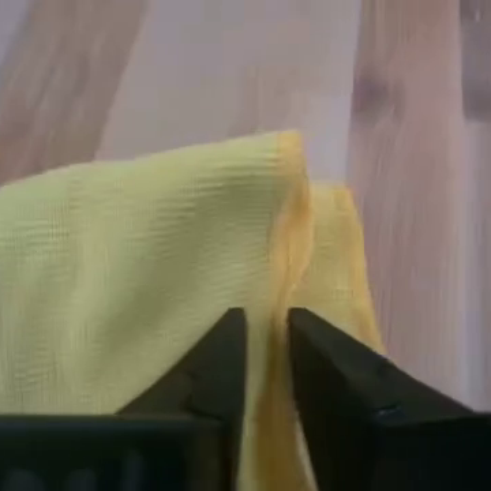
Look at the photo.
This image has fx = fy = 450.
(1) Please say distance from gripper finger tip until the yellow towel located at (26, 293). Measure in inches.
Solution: roughly 2.5 in
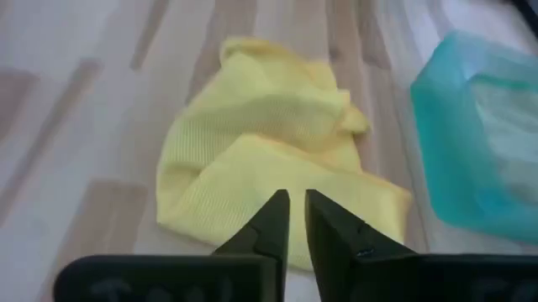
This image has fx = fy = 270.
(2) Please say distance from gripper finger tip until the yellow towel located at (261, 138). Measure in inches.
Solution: roughly 3.9 in
